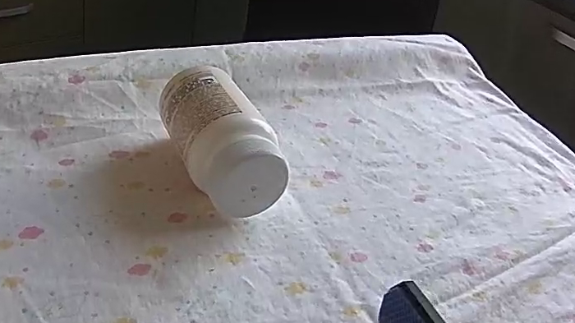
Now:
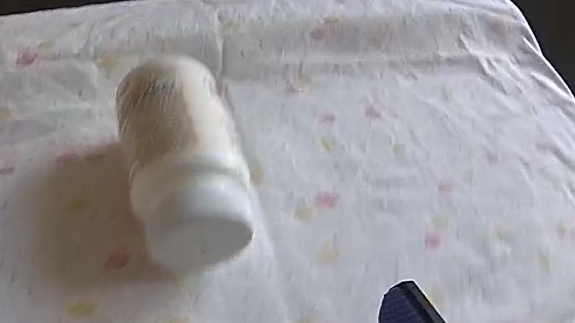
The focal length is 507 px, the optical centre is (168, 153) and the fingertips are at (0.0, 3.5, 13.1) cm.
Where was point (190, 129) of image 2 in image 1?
[233, 105]
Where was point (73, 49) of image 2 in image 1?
[114, 73]
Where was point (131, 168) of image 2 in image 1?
[186, 141]
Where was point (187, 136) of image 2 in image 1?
[232, 109]
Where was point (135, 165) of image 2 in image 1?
[191, 136]
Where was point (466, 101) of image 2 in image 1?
[428, 112]
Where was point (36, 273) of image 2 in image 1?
[110, 228]
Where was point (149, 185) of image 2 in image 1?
[204, 146]
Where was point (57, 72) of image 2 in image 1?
[102, 90]
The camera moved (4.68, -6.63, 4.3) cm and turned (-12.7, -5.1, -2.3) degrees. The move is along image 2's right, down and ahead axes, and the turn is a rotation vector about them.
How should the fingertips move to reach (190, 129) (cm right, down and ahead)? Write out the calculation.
Match in image 1: (233, 105)
Lens distortion: small
Without the rotation = (233, 105) rotated by (12.7, 5.1, 2.3) degrees = (288, -11)
Parallax in y = -11 − 129 = -140 px
Pixels from centre = -11 − 153 = -164 px
Depth = (focal length × move down − pixels from centre × move ahead) / parallax = (507 × (-6.63) − (-164) × 4.3) / (-140) = (-3361.41 − (-705.2)) / (-140) = -2656.21 / (-140) = 19.0 cm
Right of the camera = (x − centre x) × depth / focal length = (190 − 168) × 19.0 / 507 = 0.8 cm
Down from the camera = (y − centre y) × depth / focal length = (129 − 153) × 19.0 / 507 = -0.9 cm
From the fingertips = (right, down, depth) − fingertips = (0.8, -0.9, 19.0) − (0.0, 3.5, 13.1) = (0.8, -4.4, 5.9) cm
Between the fingers? no
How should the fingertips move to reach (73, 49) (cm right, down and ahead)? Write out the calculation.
Match in image 1: (114, 73)
Lens distortion: small
Without the rotation = (114, 73) rotated by (12.7, 5.1, 2.3) degrees = (163, -49)
Parallax in y = -49 − 49 = -98 px
Pixels from centre = -49 − 153 = -202 px
Depth = (focal length × move down − pixels from centre × move ahead) / parallax = (507 × (-6.63) − (-202) × 4.3) / (-98) = (-3361.41 − (-868.6)) / (-98) = -2492.81 / (-98) = 25.4 cm
Right of the camera ≈ -4.9 cm
Down from the camera ≈ -5.3 cm
From the fingertips = (right, down, depth) − fingertips = (-4.9, -5.3, 25.4) − (0.0, 3.5, 13.1) = (-4.9, -8.8, 12.3) cm
Between the fingers? no
